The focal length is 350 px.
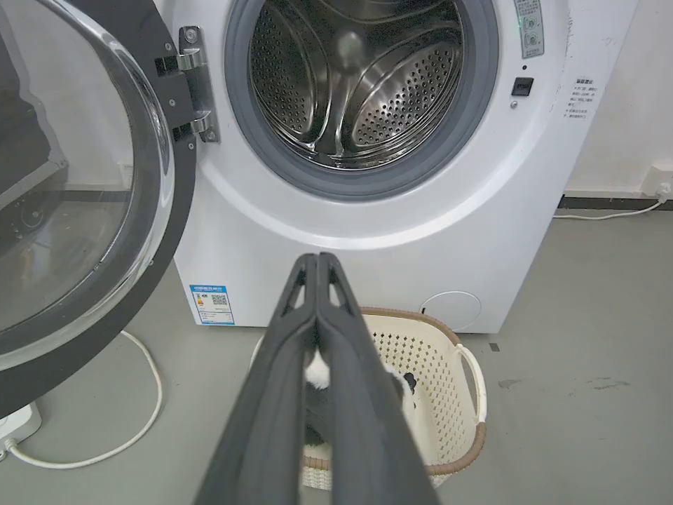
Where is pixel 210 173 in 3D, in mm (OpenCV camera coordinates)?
(-187, -117, 499)

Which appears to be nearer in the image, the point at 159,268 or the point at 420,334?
the point at 159,268

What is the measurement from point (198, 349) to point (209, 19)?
0.575 meters

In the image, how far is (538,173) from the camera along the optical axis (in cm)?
47.9

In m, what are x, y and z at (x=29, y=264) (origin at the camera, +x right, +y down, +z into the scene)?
(-0.296, 0.012, 0.315)

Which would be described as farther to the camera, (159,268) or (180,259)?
(180,259)

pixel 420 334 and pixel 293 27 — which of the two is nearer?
pixel 420 334

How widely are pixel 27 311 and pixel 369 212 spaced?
0.434 meters

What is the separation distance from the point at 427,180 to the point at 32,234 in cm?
48.2

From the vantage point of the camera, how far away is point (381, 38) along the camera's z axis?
713mm

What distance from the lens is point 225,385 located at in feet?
2.059

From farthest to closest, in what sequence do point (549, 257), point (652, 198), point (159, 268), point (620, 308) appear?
point (652, 198) > point (549, 257) > point (620, 308) > point (159, 268)

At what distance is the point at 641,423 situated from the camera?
58.2cm

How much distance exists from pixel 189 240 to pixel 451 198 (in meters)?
0.426

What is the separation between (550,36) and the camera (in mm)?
388

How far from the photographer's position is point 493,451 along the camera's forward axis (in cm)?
54.9

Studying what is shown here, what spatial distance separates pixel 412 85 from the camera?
0.764 metres

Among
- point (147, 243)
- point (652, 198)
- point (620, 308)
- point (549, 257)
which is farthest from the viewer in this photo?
point (652, 198)

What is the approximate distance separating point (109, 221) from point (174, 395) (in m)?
0.385

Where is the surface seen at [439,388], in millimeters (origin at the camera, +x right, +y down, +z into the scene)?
(165, 219, 562)

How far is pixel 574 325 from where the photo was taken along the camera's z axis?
757 mm

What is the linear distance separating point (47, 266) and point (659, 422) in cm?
92.8

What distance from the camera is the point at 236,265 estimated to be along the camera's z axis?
594 mm
